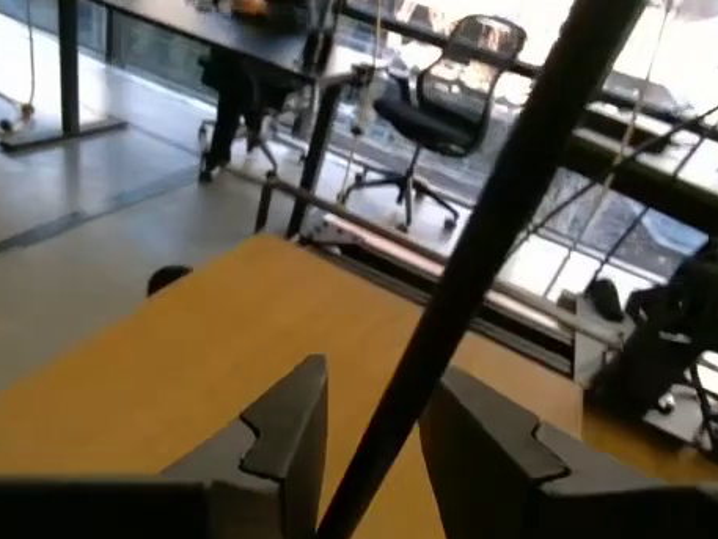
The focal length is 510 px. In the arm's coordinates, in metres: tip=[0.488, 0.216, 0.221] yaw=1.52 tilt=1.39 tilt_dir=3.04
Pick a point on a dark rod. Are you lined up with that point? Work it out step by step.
Dark rod: pixel (599, 22)
Where the gripper would land if lowered straight down: below the image
Offset right in the image ~ -0.004 m
Offset up in the image ~ -0.034 m (measured in the arm's xy plane; from this camera angle, the point appears above the landing spot)
Image right, in the arm's axes = (cos(yaw), sin(yaw)) = (cos(1.52), sin(1.52)) = (0.051, 0.999)
Image up, in the arm's axes = (-sin(yaw), cos(yaw)) = (-0.999, 0.051)
Move = offset right * image right + offset up * image up = -0.004 * (0.051, 0.999) + (-0.034) * (-0.999, 0.051) = (0.034, -0.006) m
Target = tip + move = (0.488, 0.216) + (0.034, -0.006) = (0.522, 0.210) m
Length of the move = sqrt(0.034**2 + (-0.006)**2) = 0.035 m
Lined up (within 0.02 m)? 0.035 >= 0.02, so no
